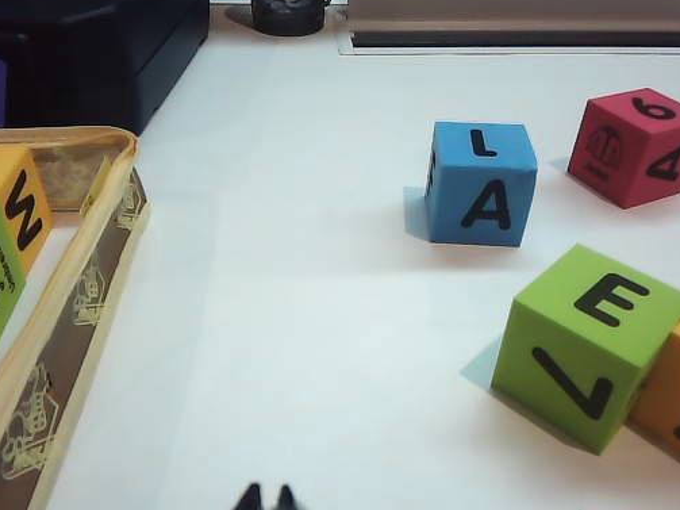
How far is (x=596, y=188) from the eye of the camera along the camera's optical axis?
393mm

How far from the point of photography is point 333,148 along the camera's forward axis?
0.433 metres

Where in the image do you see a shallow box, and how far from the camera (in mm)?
(60,342), 241 mm

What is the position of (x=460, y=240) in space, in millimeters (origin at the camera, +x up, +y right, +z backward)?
(8, 67, -345)

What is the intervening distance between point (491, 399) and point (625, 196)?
18.4 cm

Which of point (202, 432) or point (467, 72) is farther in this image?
point (467, 72)

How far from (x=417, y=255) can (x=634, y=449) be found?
0.467 feet

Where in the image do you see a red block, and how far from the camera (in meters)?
(637, 145), 0.358 meters

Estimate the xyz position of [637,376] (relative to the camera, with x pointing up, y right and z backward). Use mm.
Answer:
(-41, 101, -210)

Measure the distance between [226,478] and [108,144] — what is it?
0.660 ft

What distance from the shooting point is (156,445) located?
9.34 inches

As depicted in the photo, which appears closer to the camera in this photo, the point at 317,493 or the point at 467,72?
the point at 317,493

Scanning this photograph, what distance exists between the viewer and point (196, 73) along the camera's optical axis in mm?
535

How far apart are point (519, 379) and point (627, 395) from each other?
4.3cm

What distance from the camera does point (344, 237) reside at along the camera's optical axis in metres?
0.349

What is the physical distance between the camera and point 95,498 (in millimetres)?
219

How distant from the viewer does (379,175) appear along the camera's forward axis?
40.5cm

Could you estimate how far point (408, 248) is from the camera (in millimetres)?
343

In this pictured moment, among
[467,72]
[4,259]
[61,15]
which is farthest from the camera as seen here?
[467,72]
